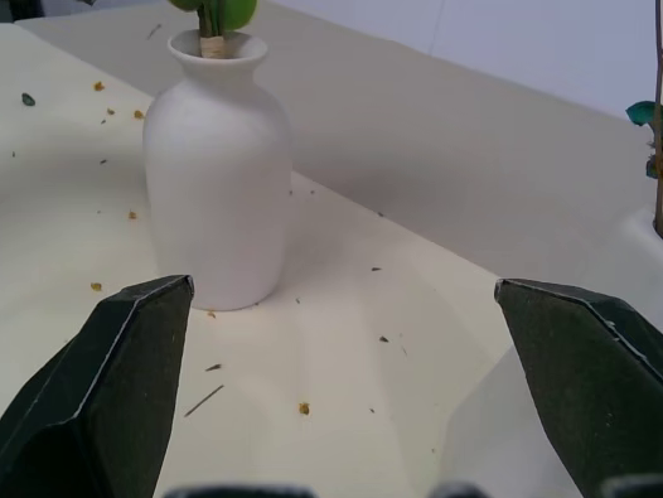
<question>quick check: the surface at [265, 443] or the surface at [174, 304] closer to cam? Answer in a sentence.</question>
<answer>Of the surface at [265, 443] and the surface at [174, 304], the shallower in depth is the surface at [174, 304].</answer>
<question>Compare the depth of the surface at [649, 467] and the surface at [285, 197]; which is closer to the camera? Answer in a sentence.</question>
<answer>Looking at the surface at [649, 467] and the surface at [285, 197], what sits nearer the lens is the surface at [649, 467].</answer>
<question>The surface at [64, 295] or the surface at [461, 13], which one's closer? Answer in a sentence.</question>
<answer>From the camera's viewpoint, the closer of the surface at [461, 13] and the surface at [64, 295] is the surface at [64, 295].</answer>
<question>Taking depth into account, what's the distance between the surface at [246, 189] and the surface at [265, 443]? Answer in a sentence.</question>
<answer>Between the surface at [246, 189] and the surface at [265, 443], the distance is 0.121 metres.</answer>
<question>The surface at [285, 197] and the surface at [649, 467]: distance? Answer in a sentence.</question>
<answer>The distance of the surface at [285, 197] from the surface at [649, 467] is about 0.226 metres.</answer>
<question>How far away does the surface at [246, 189] sit from the point where this was shot? Answer in a sentence.</question>
<answer>The image puts the surface at [246, 189] at a depth of 0.244 metres.</answer>
<question>How much is the distance from the surface at [64, 295] to the surface at [461, 13]? Answer in a sentence.</question>
<answer>The surface at [461, 13] lies at a distance from the surface at [64, 295] of about 0.608 metres.</answer>
